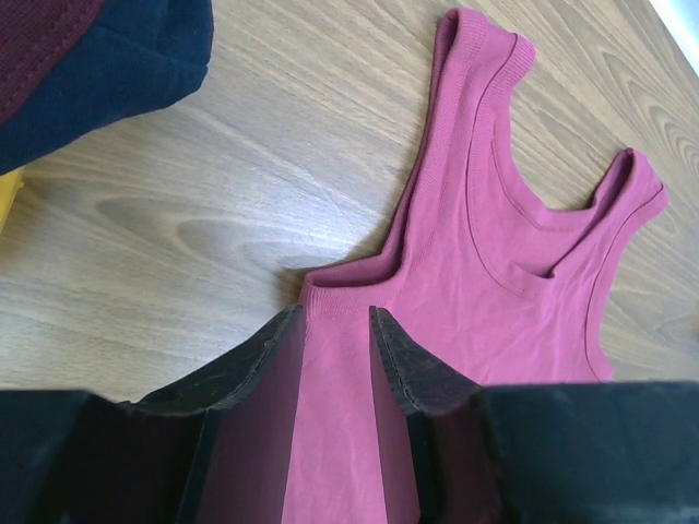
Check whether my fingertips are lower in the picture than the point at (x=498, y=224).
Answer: yes
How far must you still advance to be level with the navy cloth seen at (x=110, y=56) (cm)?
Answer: 3.0 centimetres
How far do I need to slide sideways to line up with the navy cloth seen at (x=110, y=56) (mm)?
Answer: 57 millimetres to the left
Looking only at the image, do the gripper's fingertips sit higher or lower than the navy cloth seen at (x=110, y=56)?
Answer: lower
